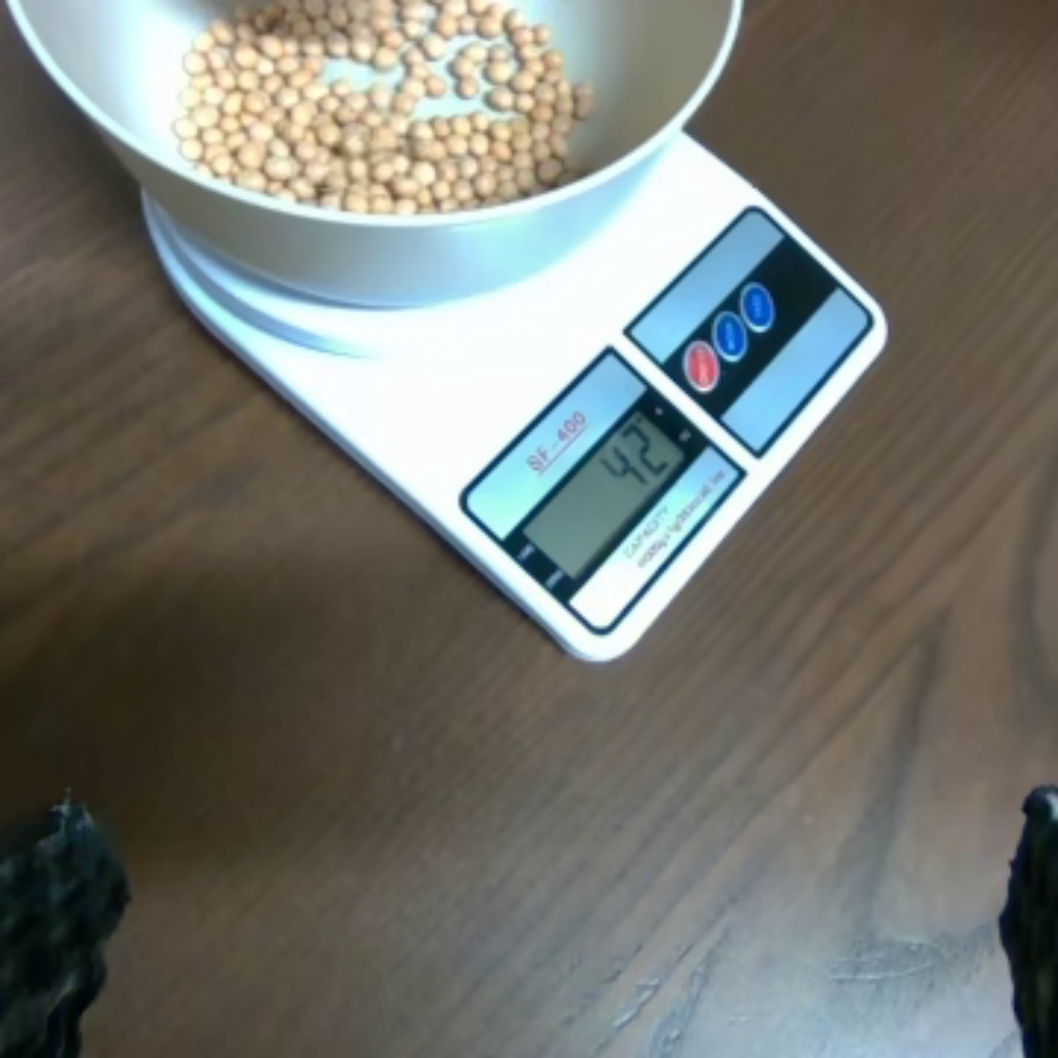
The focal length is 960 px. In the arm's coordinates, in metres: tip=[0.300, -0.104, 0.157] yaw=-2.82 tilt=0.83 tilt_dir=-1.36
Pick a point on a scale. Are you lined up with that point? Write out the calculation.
Scale: pixel (580, 409)
Going straight down, the gripper lands at: (491, 887)
Error right in the image ≈ 0.021 m
Error up in the image ≈ 0.128 m
Image right, in the arm's axes = (cos(yaw), sin(yaw)) = (cos(-2.82), sin(-2.82)) = (-0.949, -0.316)
Image up, in the arm's axes = (-sin(yaw), cos(yaw)) = (0.316, -0.949)
Move = error right × image right + error up × image up = 0.021 × (-0.949, -0.316) + 0.128 × (0.316, -0.949) = (0.021, -0.128) m
Goal = tip + move = (0.300, -0.104) + (0.021, -0.128) = (0.321, -0.232) m
Distance to move = √(0.021² + (-0.128)²) = 0.130 m
Lined up (within 0.02 m)? 0.130 ≥ 0.02, so no
